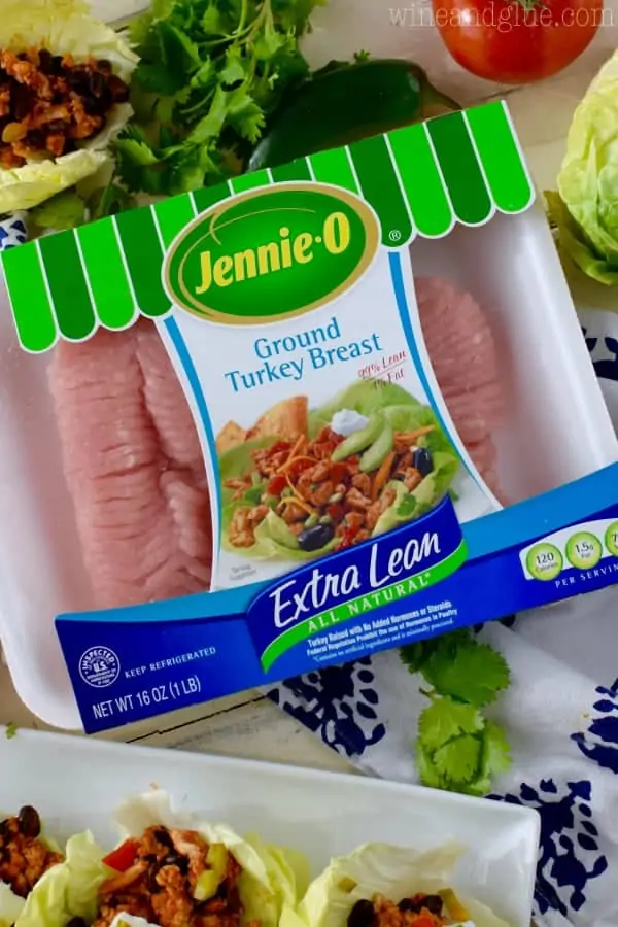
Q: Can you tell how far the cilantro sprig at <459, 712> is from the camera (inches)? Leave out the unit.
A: 21.6
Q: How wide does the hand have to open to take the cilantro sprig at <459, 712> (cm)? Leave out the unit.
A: 3.2
